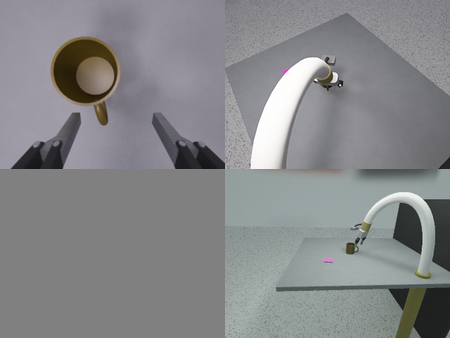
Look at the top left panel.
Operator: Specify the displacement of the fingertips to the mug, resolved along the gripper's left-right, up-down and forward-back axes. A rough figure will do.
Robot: 5 centimetres to the left, 4 centimetres up and 8 centimetres forward.
